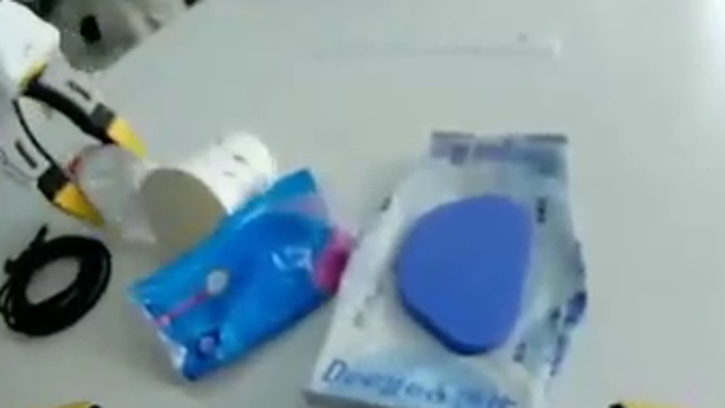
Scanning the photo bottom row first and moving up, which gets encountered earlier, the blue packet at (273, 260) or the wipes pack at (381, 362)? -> The wipes pack
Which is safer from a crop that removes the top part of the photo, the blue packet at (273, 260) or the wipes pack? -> The wipes pack
